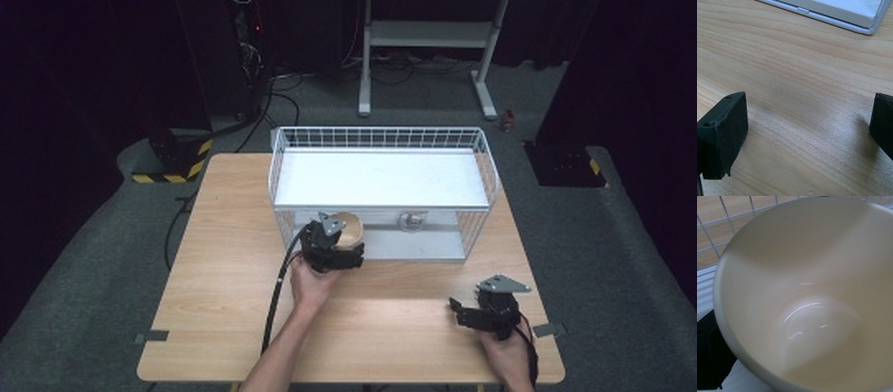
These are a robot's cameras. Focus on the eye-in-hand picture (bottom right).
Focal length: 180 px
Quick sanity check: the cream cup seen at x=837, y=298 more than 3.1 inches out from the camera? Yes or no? Yes.
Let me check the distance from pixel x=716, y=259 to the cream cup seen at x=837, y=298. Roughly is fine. Around 7 inches.
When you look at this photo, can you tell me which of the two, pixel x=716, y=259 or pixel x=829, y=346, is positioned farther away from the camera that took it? Pixel x=716, y=259.
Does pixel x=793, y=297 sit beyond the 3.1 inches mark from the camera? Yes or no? Yes.
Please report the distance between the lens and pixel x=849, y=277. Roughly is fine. Around 4 inches.
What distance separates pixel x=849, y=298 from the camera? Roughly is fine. Around 5 inches.
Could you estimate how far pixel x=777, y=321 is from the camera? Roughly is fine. Around 5 inches.
